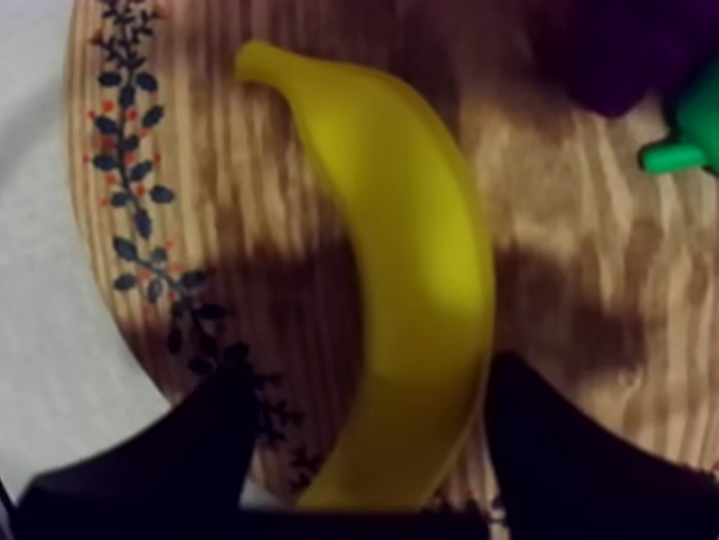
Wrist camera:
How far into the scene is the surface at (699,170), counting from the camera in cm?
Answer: 15 centimeters
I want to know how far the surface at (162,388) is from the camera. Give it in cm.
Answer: 16 centimeters
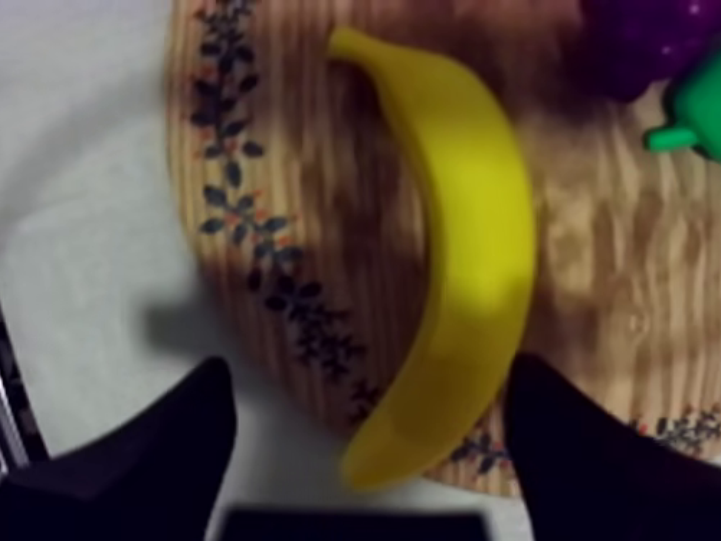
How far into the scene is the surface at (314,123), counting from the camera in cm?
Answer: 18 centimeters
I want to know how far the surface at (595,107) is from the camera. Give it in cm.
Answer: 18 centimeters
